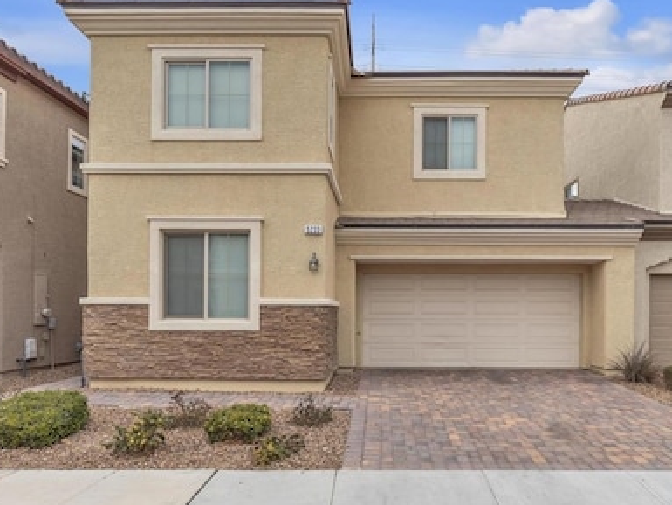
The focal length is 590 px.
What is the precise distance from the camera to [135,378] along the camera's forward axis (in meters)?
10.6

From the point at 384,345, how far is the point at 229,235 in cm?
473

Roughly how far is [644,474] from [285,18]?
8968 millimetres

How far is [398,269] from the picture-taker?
13529mm

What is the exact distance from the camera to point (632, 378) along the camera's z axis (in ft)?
37.3

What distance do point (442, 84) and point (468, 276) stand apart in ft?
14.4

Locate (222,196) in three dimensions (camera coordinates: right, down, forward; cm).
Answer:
(-201, -98, 1077)

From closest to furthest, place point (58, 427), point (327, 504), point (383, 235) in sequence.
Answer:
point (327, 504) → point (58, 427) → point (383, 235)

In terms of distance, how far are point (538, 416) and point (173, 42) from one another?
8.86 meters

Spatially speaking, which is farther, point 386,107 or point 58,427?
point 386,107

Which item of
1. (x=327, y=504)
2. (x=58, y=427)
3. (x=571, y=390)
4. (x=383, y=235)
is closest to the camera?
(x=327, y=504)

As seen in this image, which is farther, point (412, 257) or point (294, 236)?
point (412, 257)

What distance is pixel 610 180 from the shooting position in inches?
637

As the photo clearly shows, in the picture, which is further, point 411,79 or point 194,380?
point 411,79

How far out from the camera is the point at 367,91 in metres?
13.7

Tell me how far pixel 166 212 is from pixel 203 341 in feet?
7.87

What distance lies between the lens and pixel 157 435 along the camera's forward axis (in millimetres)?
6737

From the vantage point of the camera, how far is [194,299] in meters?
10.7

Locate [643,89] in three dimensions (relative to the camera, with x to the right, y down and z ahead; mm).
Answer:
(7646, -4019, 14643)

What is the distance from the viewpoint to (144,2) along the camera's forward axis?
1073 cm

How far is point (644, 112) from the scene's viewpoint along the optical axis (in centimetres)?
1465

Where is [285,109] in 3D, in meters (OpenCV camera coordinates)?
(-0.88, -2.53, 10.79)

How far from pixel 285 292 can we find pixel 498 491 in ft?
19.3
